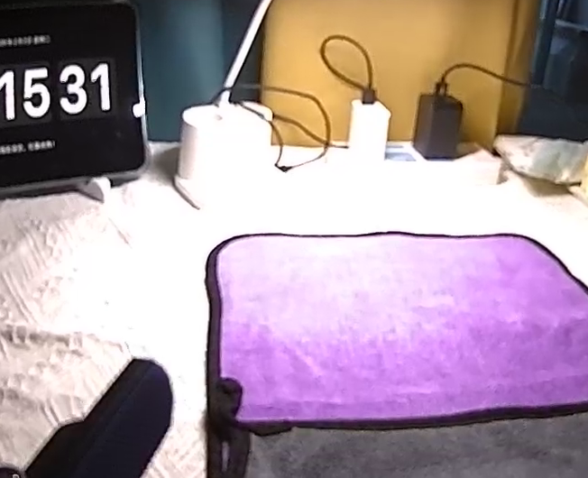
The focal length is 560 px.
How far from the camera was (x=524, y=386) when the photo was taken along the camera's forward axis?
1.036ft

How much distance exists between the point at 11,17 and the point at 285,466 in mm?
476

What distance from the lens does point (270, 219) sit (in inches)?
19.40

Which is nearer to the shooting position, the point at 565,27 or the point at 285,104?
the point at 285,104

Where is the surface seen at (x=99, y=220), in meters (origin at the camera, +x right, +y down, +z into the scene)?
(-0.171, -0.014, 0.464)

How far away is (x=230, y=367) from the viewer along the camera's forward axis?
0.33 metres

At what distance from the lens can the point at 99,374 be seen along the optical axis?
1.032 ft

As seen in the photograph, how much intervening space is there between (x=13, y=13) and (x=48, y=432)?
1.321 ft

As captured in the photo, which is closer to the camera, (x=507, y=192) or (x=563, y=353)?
(x=563, y=353)

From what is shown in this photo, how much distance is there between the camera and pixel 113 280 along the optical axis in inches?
15.55

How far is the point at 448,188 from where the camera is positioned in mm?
579

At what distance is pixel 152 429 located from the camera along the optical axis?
10.9 centimetres

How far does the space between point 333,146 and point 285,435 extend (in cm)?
40.5

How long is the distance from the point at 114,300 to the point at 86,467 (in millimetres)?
306

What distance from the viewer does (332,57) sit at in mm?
574

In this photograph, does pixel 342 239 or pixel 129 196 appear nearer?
pixel 342 239

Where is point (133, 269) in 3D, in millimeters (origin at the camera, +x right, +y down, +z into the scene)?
(-123, 23, 410)

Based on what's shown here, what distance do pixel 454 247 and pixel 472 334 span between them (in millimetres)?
118

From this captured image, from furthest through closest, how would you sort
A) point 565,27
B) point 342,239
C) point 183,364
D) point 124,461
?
1. point 565,27
2. point 342,239
3. point 183,364
4. point 124,461

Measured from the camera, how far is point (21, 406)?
11.06 inches

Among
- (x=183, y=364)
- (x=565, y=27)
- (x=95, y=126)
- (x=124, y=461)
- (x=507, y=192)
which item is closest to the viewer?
(x=124, y=461)

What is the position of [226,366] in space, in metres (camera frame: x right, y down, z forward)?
(-0.042, 0.076, 0.327)

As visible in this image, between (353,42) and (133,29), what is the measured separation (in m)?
0.23
